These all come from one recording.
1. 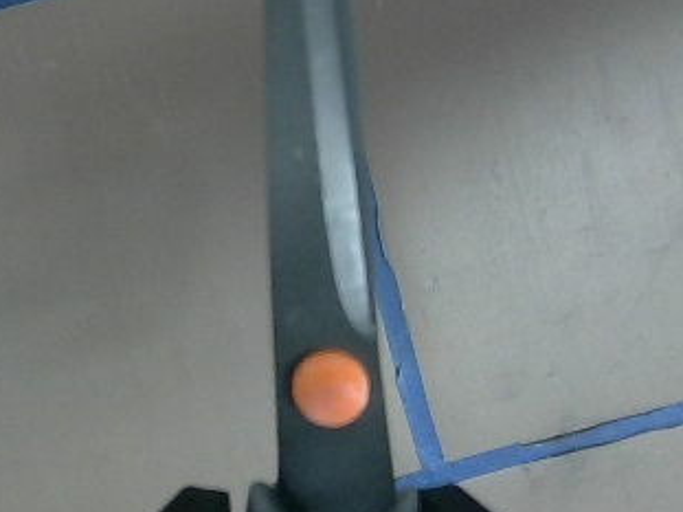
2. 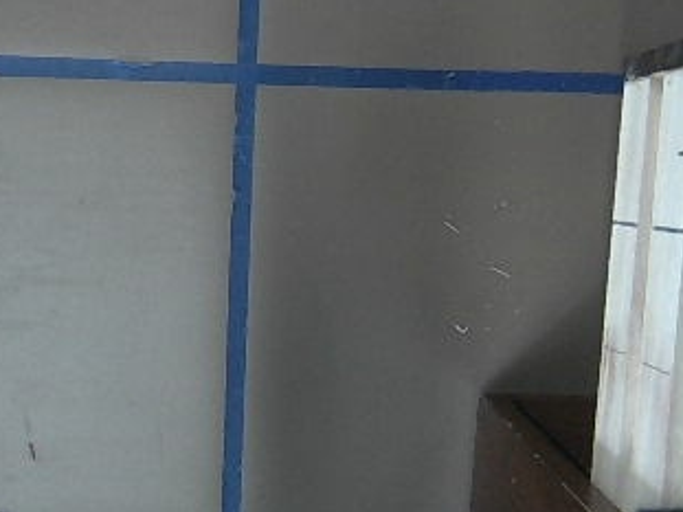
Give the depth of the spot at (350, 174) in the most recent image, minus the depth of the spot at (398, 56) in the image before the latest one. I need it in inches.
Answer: 3.8
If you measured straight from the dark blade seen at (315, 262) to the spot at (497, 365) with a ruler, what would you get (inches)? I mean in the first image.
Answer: 12.3
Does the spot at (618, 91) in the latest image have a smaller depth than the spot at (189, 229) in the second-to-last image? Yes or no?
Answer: no
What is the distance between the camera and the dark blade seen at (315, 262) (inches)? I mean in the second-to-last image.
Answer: 5.1
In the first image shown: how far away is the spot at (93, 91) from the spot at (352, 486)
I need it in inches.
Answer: 11.7
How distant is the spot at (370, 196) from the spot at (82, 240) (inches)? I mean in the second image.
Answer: 5.7
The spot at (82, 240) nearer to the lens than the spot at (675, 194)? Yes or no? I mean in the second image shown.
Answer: no
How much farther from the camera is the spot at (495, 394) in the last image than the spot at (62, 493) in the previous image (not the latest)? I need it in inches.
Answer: 4.3
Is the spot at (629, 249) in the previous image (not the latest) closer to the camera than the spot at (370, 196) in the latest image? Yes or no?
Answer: yes
